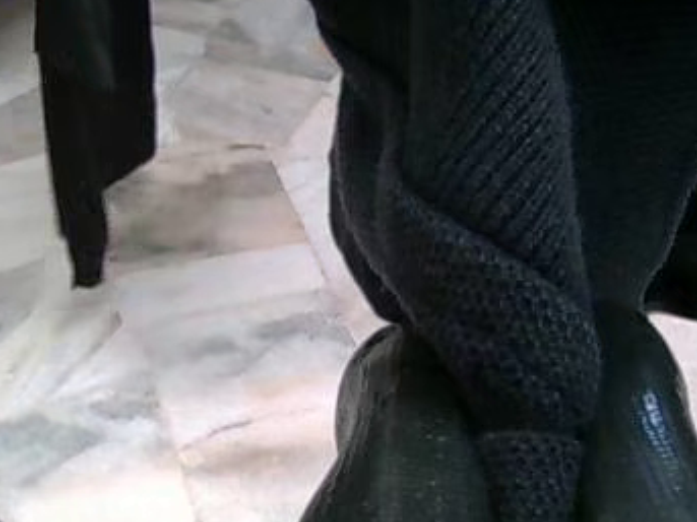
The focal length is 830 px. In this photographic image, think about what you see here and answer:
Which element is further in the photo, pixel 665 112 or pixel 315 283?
pixel 315 283

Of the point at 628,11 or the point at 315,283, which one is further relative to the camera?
the point at 315,283

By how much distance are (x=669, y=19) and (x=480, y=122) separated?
2.3cm

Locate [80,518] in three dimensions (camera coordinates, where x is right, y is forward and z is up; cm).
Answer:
(-32.4, 102.5, -31.5)

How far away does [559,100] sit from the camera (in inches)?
2.64

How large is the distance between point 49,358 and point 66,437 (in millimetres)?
153

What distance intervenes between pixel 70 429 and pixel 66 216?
299 millimetres

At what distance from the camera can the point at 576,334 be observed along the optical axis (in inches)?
2.54

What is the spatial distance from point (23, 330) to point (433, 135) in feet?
4.281

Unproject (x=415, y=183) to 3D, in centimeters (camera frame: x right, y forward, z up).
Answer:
(0.6, 6.9, 0.6)

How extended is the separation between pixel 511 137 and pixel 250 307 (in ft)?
3.936

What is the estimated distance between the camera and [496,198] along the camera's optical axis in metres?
0.066

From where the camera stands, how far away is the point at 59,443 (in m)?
1.111

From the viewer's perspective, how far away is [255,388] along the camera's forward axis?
1136 millimetres

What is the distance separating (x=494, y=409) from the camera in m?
0.064

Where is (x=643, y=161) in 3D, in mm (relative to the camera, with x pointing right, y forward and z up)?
(31, 84, 10)

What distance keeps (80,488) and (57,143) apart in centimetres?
44.9

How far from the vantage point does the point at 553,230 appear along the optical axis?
65 mm

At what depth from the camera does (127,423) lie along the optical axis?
1.121 meters

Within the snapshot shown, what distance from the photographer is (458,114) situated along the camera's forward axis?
2.63 inches
